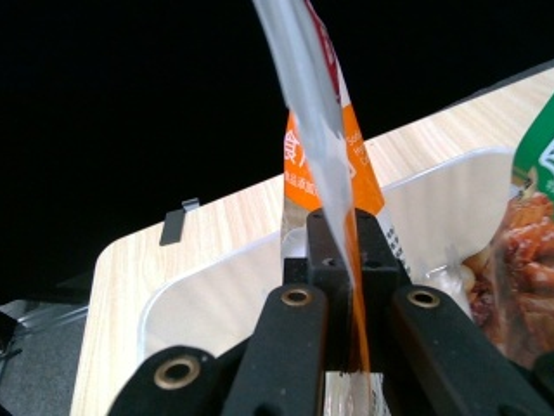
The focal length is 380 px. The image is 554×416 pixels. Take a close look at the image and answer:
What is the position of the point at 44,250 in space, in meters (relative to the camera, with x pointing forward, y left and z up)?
(1.018, 0.606, -0.111)

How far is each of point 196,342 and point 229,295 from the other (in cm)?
3.8

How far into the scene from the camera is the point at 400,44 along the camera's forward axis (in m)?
0.799

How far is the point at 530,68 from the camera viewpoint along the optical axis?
954 mm

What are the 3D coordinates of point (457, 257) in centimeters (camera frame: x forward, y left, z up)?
(26.9, -13.4, -3.6)

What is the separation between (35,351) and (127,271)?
1110 mm

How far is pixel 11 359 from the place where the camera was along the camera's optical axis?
4.041 ft

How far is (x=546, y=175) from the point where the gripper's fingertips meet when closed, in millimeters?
137

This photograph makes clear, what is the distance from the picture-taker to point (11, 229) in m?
0.952

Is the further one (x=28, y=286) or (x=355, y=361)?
(x=28, y=286)

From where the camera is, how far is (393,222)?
0.233m

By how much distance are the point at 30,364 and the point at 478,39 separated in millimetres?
1540

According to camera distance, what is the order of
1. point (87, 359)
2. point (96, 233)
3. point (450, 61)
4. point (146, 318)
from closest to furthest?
point (146, 318)
point (87, 359)
point (450, 61)
point (96, 233)

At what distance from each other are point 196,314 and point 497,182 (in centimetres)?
20.5

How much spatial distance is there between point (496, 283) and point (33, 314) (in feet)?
4.858

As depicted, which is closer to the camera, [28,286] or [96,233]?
[96,233]

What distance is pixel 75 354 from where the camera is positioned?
1165 millimetres

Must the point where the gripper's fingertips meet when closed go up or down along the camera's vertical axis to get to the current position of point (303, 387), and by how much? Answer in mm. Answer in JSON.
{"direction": "down", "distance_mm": 17}

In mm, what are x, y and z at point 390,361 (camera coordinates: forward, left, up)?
(72, -22, -30)

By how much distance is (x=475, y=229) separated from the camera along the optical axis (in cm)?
25.7

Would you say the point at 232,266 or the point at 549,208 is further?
the point at 232,266

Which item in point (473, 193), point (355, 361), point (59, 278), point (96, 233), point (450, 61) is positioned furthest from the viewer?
point (59, 278)

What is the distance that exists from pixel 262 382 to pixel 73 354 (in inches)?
52.61

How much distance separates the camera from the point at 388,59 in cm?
81.5

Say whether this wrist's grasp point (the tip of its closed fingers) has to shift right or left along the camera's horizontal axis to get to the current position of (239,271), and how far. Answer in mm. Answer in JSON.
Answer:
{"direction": "left", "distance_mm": 38}

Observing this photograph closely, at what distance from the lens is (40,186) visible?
0.878m

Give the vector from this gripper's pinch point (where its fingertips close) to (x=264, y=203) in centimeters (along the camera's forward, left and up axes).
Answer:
(27.0, 2.8, 1.1)
